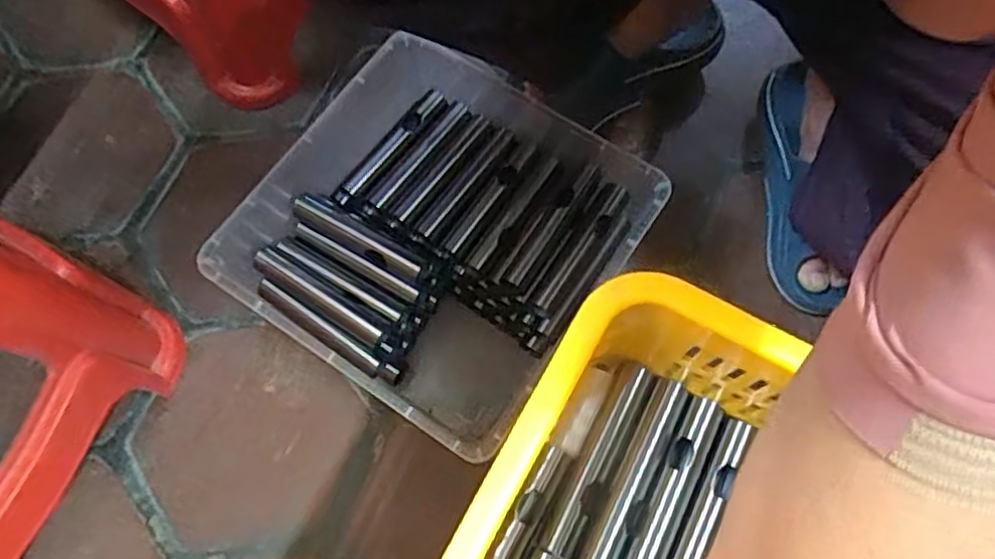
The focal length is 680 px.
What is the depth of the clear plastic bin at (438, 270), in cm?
64.3
